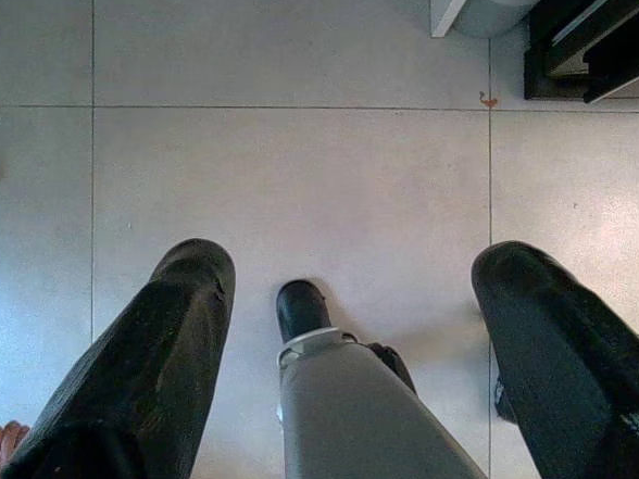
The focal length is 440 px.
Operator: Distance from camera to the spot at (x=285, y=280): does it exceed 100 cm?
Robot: Nope
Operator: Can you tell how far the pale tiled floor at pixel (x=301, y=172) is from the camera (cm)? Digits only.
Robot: 65.4
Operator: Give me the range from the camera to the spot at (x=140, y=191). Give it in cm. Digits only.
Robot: 65.1
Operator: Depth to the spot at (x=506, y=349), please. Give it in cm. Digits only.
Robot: 9.0
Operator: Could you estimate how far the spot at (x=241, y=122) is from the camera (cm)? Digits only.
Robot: 65.3
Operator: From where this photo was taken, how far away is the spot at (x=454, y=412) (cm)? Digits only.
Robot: 65.6
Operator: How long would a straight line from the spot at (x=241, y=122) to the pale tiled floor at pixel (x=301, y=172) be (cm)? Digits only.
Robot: 11.4
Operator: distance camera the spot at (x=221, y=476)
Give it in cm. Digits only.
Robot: 64.8
